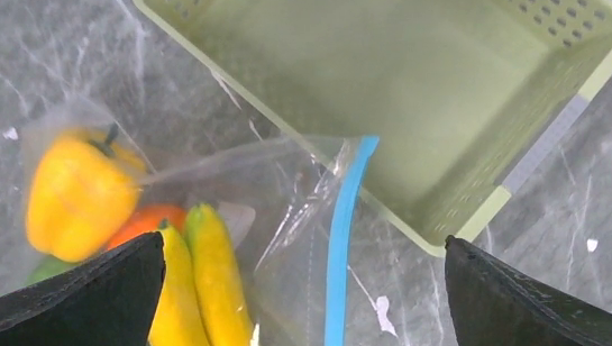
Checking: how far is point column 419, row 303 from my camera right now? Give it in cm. Approximately 38.8 centimeters
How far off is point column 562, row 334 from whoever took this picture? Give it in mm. Approximately 75 millimeters
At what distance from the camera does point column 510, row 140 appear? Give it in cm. Approximately 37.6 centimeters
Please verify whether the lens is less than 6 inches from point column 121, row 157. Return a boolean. False
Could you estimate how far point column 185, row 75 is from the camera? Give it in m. Approximately 0.428 meters
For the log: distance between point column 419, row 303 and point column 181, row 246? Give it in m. Approximately 0.198 meters
